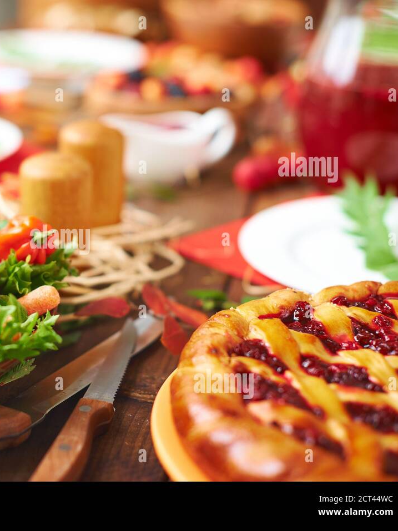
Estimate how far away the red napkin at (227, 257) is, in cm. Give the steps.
Edges: (171, 241), (282, 286)
Actual span ≈ 9.1 cm
Span in the image = √((282 - 171)² + (286 - 241)²) = 120 px
Focal length ≈ 1190 px
Depth = focal length · actual span / span in the image = 1190 · 9.1 / 120 = 90.2 cm
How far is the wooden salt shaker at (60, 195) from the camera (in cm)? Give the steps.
Edges: (58, 151), (58, 229)
Actual span ≈ 5.7 cm
Span in the image = 229 - 151 = 78 px
Depth = focal length · actual span / span in the image = 1190 · 5.7 / 78 = 87.0 cm
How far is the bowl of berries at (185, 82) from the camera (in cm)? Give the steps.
Edges: (95, 76), (261, 86)
Actual span ≈ 15.9 cm
Span in the image = √((261 - 95)² + (86 - 76)²) = 166 px
Depth = focal length · actual span / span in the image = 1190 · 15.9 / 166 = 114.0 cm
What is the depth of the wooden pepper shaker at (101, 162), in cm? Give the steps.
Edges: (91, 119), (92, 227)
Actual span ≈ 8.5 cm
Span in the image = √((92 - 91)² + (227 - 119)²) = 108 px
Depth = focal length · actual span / span in the image = 1190 · 8.5 / 108 = 93.7 cm
